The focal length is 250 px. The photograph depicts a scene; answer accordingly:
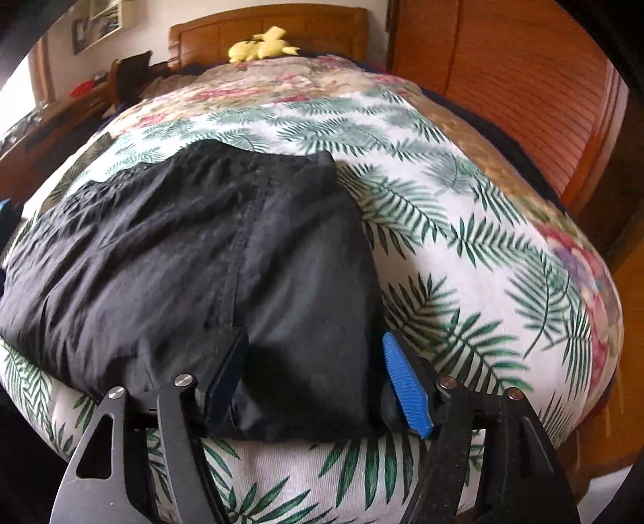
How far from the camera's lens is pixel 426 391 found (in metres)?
0.07

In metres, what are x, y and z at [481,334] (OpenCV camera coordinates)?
(0.120, 0.049, 0.145)

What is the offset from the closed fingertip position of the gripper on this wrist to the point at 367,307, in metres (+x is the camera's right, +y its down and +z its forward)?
(0.028, -0.014, 0.007)

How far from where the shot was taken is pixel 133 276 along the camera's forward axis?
0.483 feet

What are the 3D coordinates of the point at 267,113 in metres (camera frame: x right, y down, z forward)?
(-0.112, -0.361, 0.497)

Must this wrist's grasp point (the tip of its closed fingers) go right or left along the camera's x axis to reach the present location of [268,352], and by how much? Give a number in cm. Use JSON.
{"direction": "left", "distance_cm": 2.5}

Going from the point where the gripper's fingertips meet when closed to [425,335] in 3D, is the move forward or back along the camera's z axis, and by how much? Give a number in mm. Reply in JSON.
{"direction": "forward", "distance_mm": 30}

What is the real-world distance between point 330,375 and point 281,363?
0.03 metres

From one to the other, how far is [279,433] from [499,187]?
0.37 m

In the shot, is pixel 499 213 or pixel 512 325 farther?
pixel 499 213

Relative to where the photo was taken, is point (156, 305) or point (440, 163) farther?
point (440, 163)

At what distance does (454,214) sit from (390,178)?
10.0 centimetres

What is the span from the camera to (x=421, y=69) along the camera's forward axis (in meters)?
0.81

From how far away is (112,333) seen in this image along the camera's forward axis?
0.12m

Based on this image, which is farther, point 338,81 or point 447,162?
point 338,81

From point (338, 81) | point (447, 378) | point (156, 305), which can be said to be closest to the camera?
point (447, 378)

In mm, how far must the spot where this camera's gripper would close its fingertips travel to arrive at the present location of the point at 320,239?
71

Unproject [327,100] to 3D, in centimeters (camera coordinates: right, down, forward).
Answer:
(3.2, -42.9, 53.7)

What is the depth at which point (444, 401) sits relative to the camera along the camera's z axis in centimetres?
6.3

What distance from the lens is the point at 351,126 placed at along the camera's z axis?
0.41 metres

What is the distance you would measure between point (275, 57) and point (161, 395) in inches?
68.16

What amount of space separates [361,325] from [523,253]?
0.19 metres

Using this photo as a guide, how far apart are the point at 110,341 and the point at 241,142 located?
1.259ft

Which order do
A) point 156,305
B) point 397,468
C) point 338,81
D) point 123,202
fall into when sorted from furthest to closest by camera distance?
point 338,81 → point 123,202 → point 156,305 → point 397,468

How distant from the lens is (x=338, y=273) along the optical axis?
0.15 meters

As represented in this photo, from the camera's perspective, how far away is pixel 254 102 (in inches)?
23.16

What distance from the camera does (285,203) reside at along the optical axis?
20.0cm
